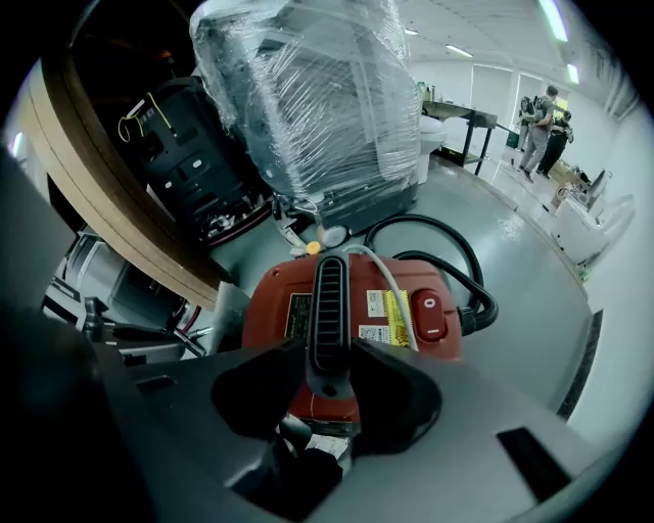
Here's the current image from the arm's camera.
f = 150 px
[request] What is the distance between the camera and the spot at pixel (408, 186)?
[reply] 65.0 centimeters
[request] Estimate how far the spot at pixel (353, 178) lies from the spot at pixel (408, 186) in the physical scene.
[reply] 33.5 centimeters
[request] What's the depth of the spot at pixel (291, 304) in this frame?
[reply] 16.2 centimeters
